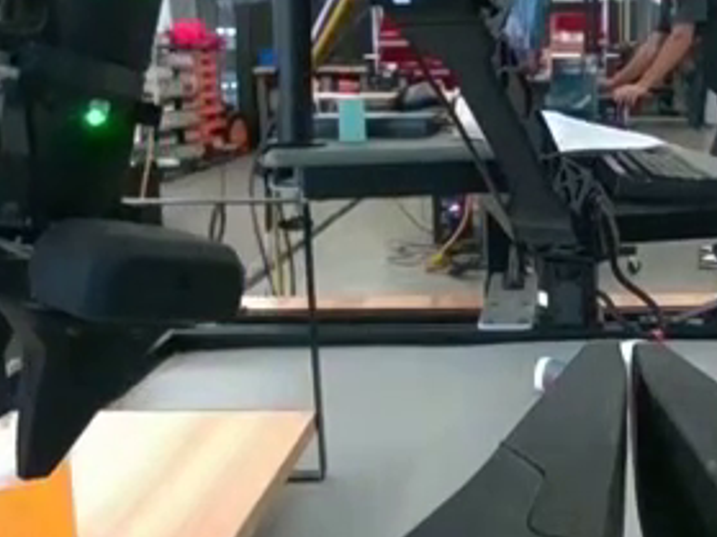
Measured from the camera, the spot at 44,528 is 37 cm away.
The depth of the spot at 26,199 is 29 cm.
When the spot at 715,432 and the spot at 456,37 are compared by camera distance, the farther is the spot at 456,37.
The estimated depth of the spot at 29,227 from the camera is 30 cm.
